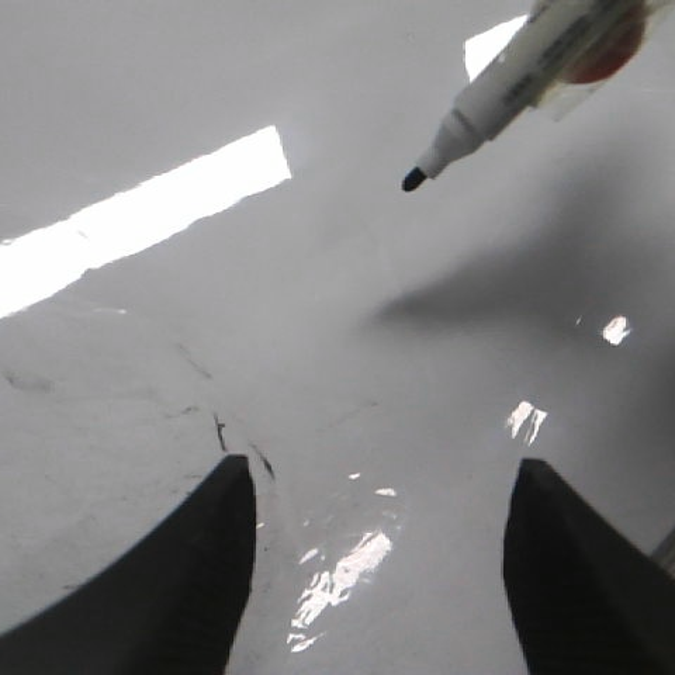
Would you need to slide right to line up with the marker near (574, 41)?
Yes.

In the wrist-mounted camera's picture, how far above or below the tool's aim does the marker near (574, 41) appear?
Go 0.073m up.

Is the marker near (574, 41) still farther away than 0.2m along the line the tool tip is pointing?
No.

